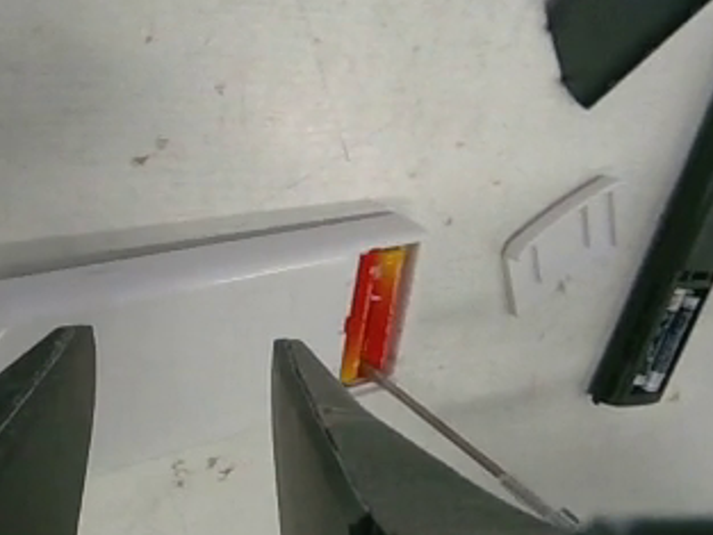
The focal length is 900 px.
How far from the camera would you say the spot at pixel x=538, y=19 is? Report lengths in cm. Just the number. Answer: 26.6
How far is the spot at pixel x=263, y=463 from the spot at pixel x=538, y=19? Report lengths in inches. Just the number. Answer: 6.1
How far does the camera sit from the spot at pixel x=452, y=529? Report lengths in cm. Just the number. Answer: 7.5
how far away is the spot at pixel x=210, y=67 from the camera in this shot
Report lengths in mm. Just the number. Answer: 208
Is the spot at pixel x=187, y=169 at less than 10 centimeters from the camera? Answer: nope
